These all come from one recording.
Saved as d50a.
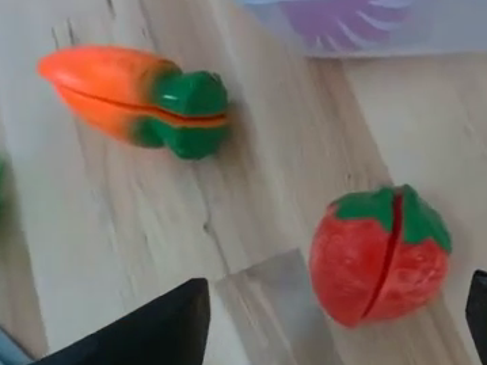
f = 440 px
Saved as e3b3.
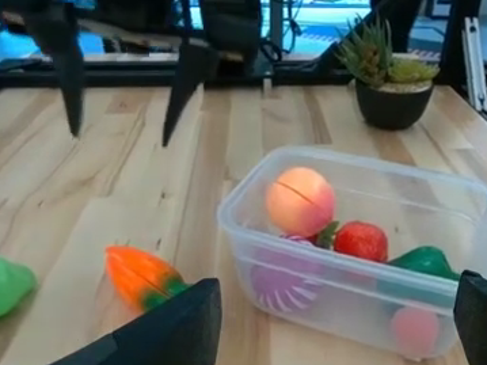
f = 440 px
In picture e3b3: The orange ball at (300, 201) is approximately 5.2cm in width.
